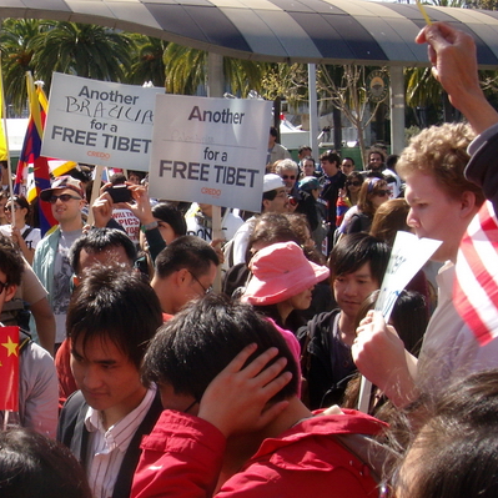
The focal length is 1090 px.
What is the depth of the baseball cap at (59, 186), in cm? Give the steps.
Edge pixels: (39, 196), (84, 191)
True span ≈ 24.2 cm
Span in the image = sqrt((84 - 39)^2 + (196 - 191)^2) = 45 px
Distance = focal length * true span / span in the image = 1090 * 24.2 / 45 = 586.2 cm
